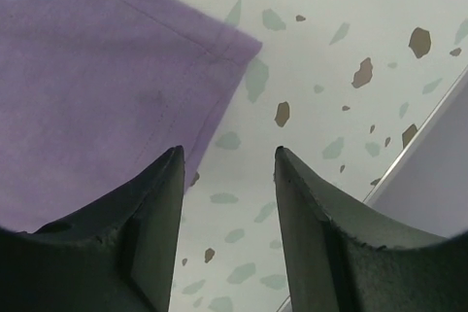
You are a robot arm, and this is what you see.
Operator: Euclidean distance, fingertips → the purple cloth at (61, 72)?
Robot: roughly 2.9 in
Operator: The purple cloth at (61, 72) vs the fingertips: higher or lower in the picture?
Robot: higher
